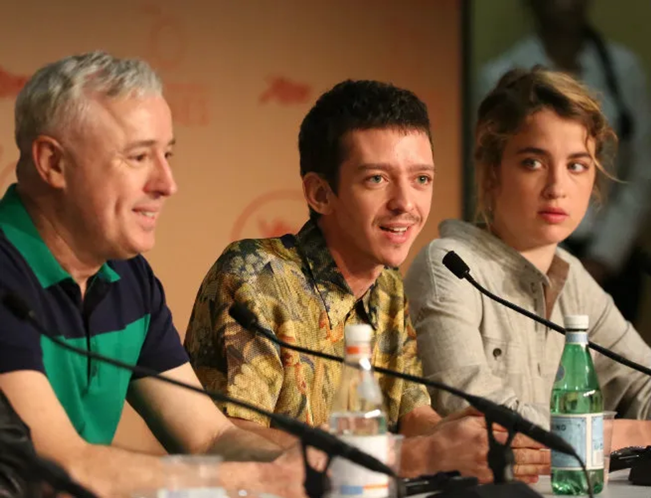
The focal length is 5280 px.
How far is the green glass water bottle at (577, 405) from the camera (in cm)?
601.2
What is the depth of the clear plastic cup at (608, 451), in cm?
604.0
